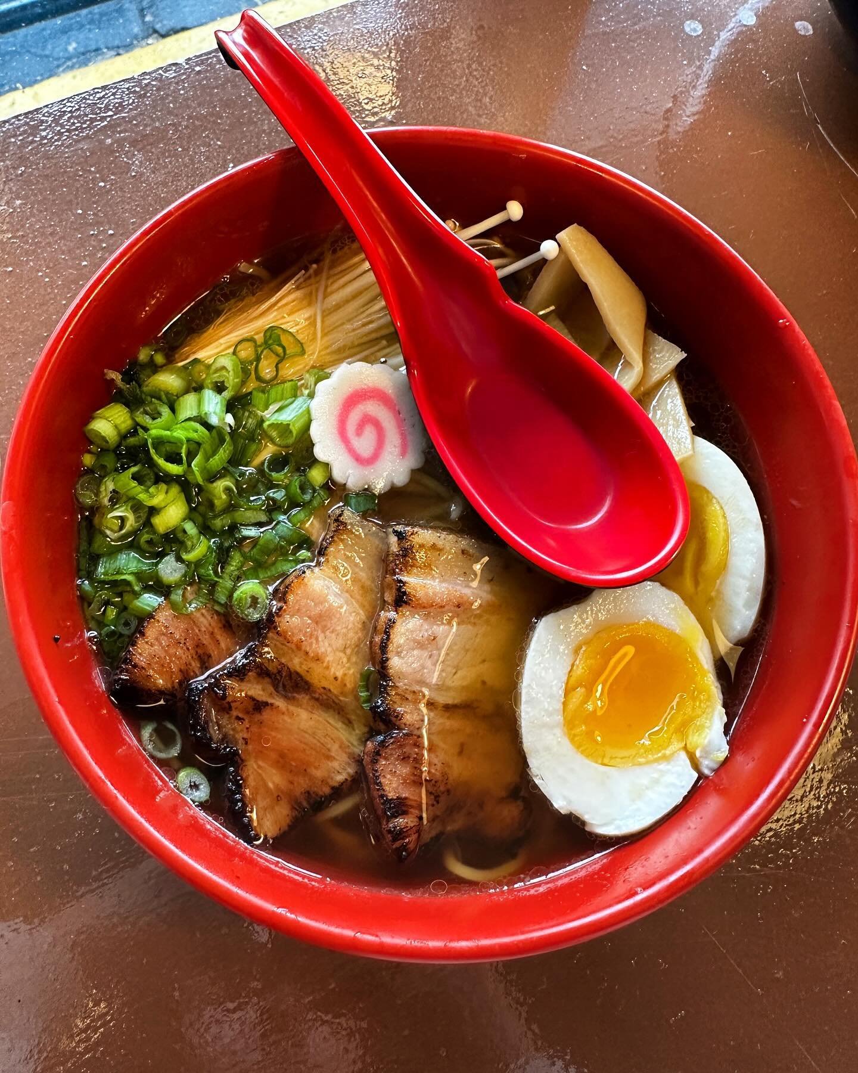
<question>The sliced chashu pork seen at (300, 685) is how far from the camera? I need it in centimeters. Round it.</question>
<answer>The sliced chashu pork seen at (300, 685) sits about 26 cm away.</answer>
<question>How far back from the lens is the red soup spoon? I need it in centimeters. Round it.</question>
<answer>Roughly 28 cm from the viewpoint.</answer>
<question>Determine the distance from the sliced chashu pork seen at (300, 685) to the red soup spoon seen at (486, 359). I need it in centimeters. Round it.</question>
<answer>Best guess: 9 cm.</answer>
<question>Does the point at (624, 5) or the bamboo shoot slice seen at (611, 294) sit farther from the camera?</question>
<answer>the point at (624, 5)</answer>
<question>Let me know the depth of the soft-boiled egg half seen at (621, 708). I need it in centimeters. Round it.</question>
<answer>It's about 26 cm away.</answer>
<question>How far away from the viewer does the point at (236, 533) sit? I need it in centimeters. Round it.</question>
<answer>Approximately 27 cm.</answer>
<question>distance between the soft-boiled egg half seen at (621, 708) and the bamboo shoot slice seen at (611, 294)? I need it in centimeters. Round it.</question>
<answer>Roughly 10 cm in a straight line.</answer>
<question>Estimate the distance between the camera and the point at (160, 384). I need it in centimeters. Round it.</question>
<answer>I'd estimate 28 cm.</answer>
